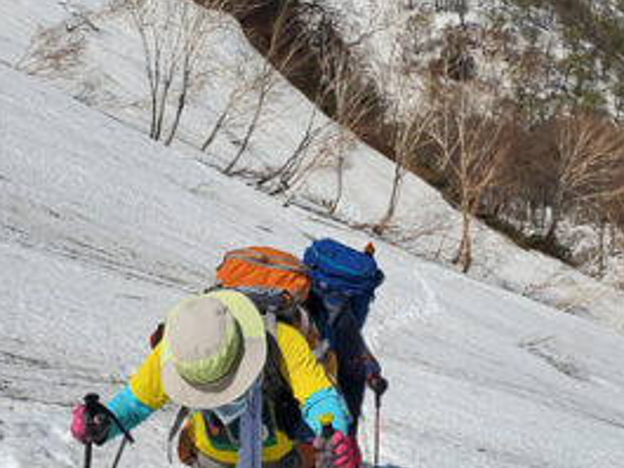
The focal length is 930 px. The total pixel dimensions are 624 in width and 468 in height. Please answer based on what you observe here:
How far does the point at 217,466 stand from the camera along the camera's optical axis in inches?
173

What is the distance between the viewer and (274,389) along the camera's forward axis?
434 cm

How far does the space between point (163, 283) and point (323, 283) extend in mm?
11234

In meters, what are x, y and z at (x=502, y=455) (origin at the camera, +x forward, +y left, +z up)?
(13.19, -2.67, -3.12)

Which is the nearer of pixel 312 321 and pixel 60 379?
pixel 312 321

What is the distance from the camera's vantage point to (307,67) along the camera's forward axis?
57.7 meters

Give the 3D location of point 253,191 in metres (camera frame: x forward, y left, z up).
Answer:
(33.02, 2.11, 1.48)

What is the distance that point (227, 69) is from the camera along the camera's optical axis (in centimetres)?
4542

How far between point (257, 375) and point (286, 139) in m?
44.9

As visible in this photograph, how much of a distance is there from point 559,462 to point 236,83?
32.4 m

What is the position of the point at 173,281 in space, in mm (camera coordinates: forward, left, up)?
(17711, 2666, -906)

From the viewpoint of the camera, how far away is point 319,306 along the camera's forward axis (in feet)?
17.3

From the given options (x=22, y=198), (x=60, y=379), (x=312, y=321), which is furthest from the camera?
(x=22, y=198)

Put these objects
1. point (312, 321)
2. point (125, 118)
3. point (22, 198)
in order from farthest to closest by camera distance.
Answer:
point (125, 118) → point (22, 198) → point (312, 321)

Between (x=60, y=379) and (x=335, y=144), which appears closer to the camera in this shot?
(x=60, y=379)

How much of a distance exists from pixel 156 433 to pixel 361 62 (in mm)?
51568

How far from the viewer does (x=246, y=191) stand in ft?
104

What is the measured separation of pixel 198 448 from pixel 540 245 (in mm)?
55737

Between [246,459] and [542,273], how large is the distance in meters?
50.2

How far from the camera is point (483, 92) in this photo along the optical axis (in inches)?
2112

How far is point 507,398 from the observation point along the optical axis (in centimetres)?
1749

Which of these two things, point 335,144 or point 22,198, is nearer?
point 22,198

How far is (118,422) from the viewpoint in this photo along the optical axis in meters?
4.56
